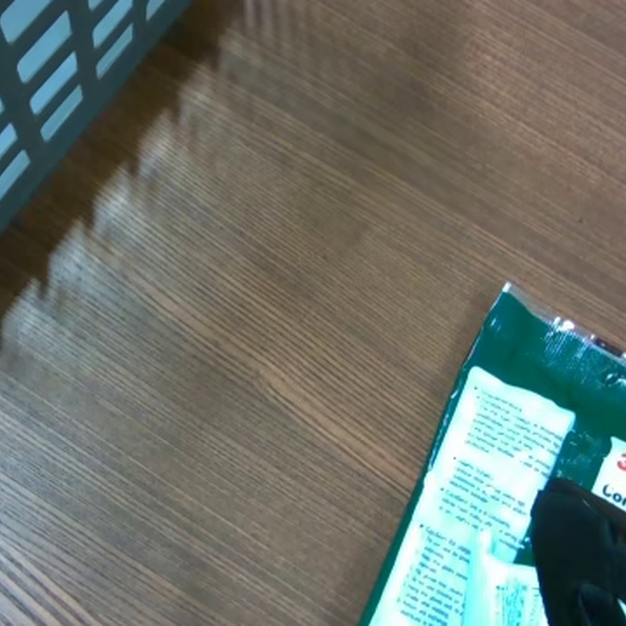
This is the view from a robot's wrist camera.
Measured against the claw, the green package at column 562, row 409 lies right.
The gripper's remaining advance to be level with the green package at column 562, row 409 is 147 mm.
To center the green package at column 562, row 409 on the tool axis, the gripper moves 150 mm to the right and 85 mm down.
